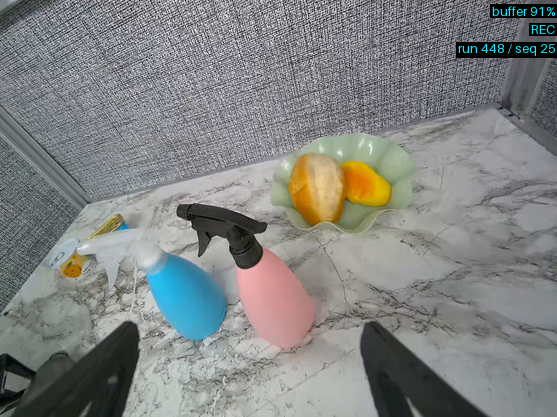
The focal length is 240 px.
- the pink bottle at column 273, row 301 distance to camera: 10.6 in.
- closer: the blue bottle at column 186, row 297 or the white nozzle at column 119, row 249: The white nozzle.
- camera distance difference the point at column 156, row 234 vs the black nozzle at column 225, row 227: 12.3 in.
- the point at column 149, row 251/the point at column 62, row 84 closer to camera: The point at column 149, row 251.
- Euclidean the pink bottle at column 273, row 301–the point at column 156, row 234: 15.9 in.
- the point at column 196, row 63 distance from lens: 19.1 in.
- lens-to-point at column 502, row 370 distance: 10.4 in.
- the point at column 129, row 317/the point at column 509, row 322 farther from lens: The point at column 129, row 317.
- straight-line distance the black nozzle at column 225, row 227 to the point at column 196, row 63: 16.3 in.
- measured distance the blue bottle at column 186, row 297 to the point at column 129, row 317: 8.0 in.
